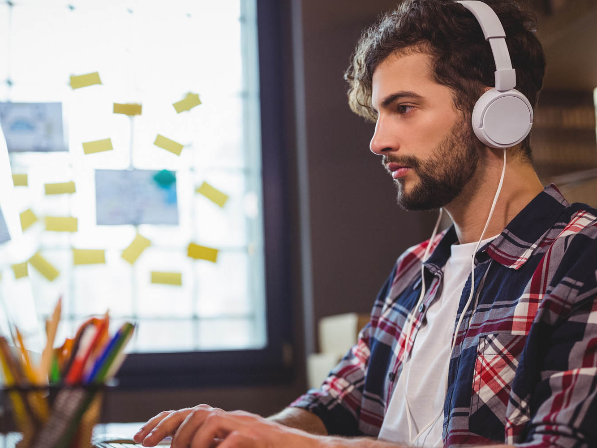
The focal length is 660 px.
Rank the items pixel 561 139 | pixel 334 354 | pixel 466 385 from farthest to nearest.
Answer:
pixel 334 354 → pixel 561 139 → pixel 466 385

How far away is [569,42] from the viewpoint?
1.55 metres

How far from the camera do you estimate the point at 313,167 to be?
2315mm

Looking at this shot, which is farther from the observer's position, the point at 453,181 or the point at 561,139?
the point at 561,139

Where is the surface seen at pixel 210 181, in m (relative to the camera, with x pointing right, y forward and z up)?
(-0.33, 2.43, 0.16)

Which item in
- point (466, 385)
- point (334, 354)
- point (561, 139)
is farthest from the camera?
point (334, 354)

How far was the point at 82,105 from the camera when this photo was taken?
230cm

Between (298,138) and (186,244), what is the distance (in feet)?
1.84

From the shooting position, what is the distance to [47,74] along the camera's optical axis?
2.30m

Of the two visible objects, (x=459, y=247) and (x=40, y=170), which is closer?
(x=459, y=247)

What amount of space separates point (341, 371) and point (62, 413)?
31.5 inches

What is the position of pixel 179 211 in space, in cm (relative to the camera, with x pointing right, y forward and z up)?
(-43, 236, 5)

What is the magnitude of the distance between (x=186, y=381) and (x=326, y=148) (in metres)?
0.95

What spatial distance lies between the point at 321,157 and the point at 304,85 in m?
0.26

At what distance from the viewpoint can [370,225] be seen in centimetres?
233

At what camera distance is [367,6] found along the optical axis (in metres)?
2.40

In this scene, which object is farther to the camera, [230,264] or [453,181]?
[230,264]

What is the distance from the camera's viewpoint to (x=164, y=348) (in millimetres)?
2310

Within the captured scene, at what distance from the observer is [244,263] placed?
244cm

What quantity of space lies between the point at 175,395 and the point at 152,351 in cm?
18

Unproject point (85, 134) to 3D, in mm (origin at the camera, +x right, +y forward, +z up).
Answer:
(-748, 2291, 313)

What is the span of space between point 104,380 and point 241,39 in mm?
2258

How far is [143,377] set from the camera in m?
2.23
